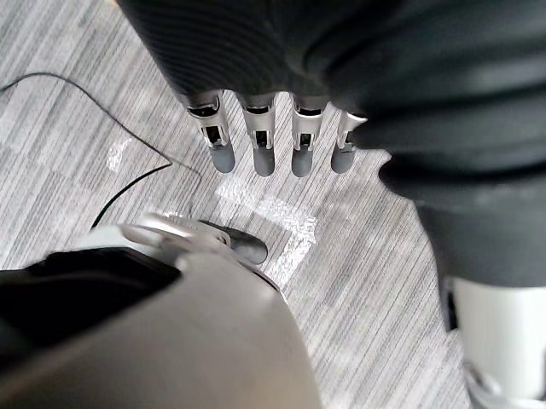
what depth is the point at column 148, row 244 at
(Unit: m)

That's 0.159 meters.

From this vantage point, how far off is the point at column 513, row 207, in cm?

Close to 4.5 centimeters.

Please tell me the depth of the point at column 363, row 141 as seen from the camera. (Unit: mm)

It's about 61 millimeters away.

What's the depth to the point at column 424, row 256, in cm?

Looks like 62.7 centimeters.

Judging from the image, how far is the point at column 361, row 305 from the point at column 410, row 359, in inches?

~7.8 inches

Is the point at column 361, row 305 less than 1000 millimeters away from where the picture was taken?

Yes

